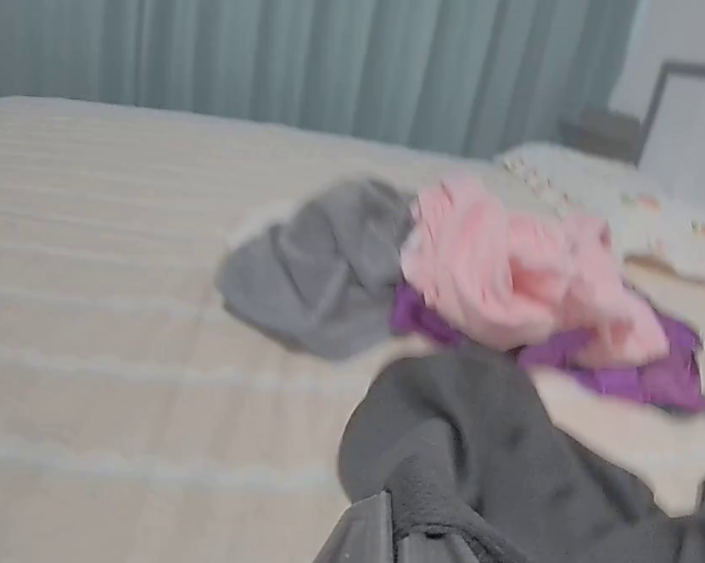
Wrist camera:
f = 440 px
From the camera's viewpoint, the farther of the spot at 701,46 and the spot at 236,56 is the spot at 236,56.
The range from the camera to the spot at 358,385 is 30.9 cm.
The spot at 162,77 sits 140.6 cm from the camera.
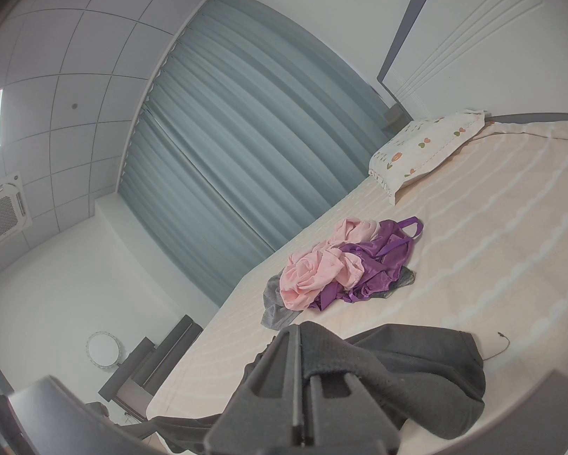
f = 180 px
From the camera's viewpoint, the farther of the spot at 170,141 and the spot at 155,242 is the spot at 155,242.
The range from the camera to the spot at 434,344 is 13.7 cm.
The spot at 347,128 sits 130.8 cm from the camera.
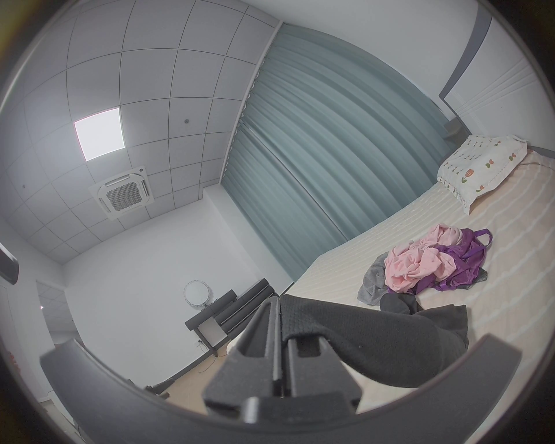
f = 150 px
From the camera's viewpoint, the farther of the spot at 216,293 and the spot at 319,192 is the spot at 216,293.
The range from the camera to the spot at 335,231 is 191.5 cm.
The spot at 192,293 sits 240.8 cm from the camera.
